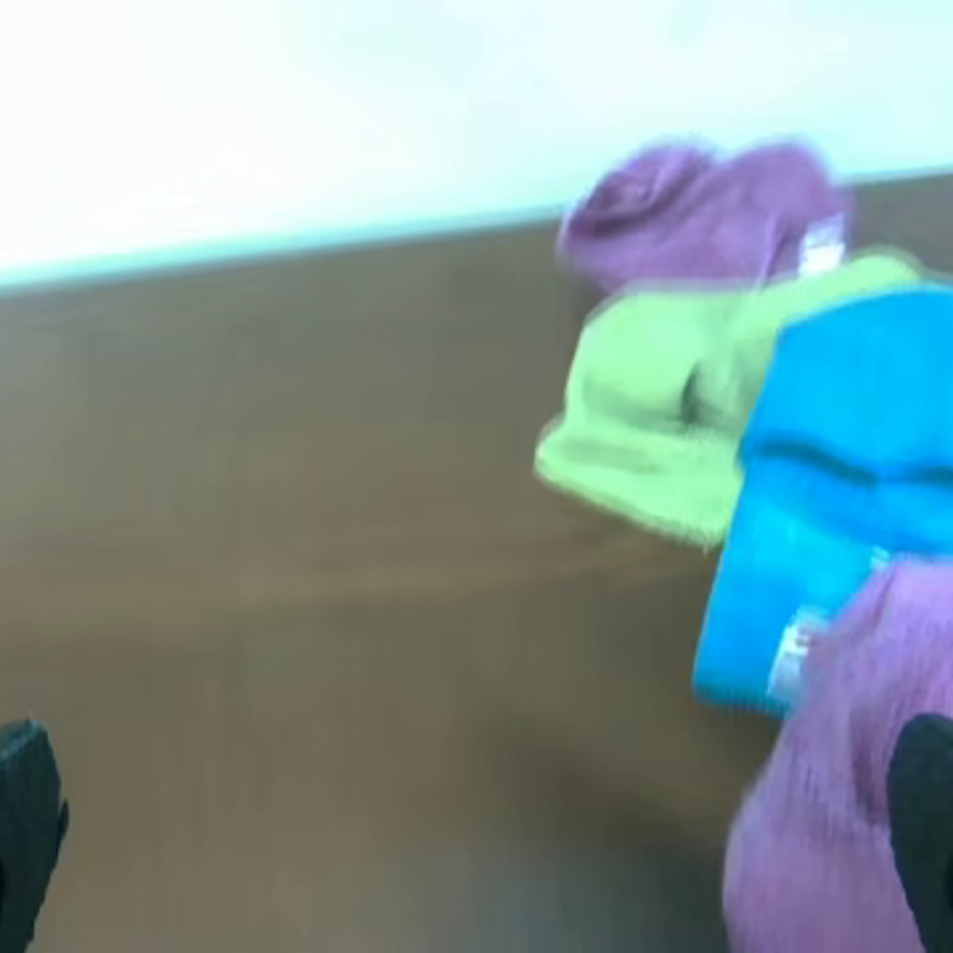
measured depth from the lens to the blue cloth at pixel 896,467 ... 310 millimetres
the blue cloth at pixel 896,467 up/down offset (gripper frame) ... down by 56 millimetres
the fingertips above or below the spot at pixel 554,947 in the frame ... above
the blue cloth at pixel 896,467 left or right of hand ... right
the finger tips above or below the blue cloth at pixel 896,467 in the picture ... below
